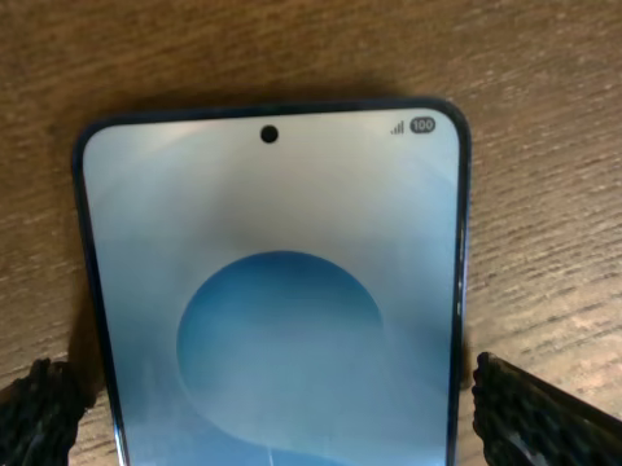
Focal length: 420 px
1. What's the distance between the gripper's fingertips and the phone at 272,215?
4.0 centimeters
